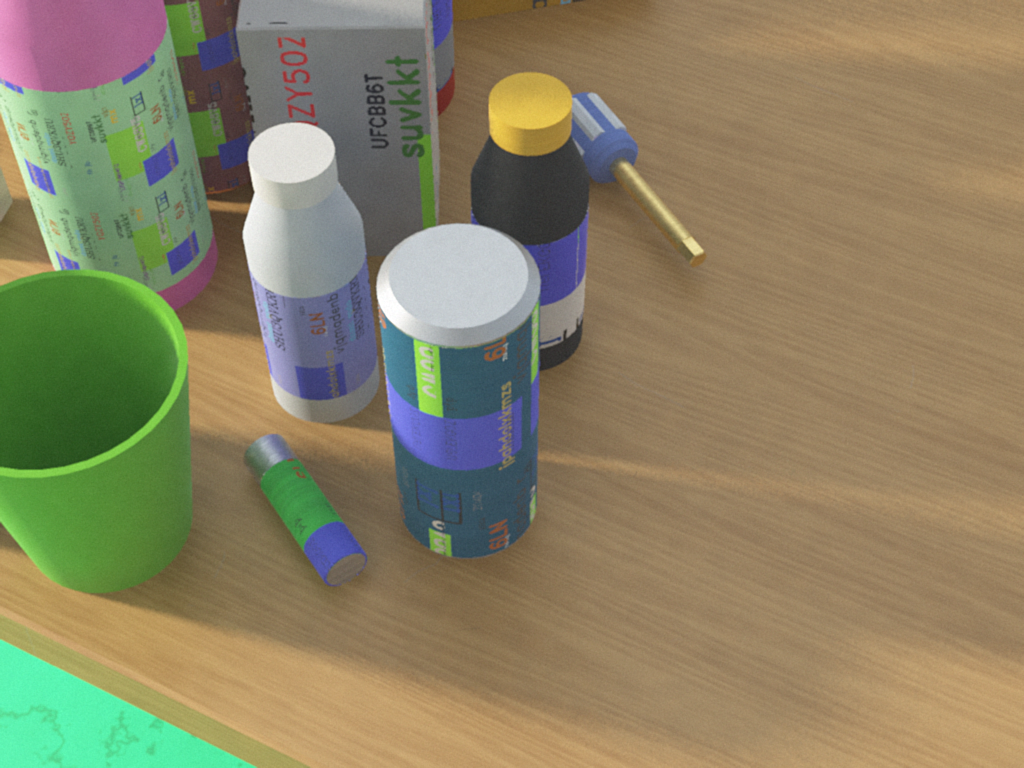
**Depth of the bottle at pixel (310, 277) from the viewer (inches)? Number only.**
22.7

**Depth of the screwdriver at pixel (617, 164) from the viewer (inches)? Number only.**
27.9

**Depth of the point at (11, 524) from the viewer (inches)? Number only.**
21.8

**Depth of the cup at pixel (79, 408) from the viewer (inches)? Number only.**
24.0

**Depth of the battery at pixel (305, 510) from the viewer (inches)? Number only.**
23.5

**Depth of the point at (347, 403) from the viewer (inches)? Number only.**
25.1

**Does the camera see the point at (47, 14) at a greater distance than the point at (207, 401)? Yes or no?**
no

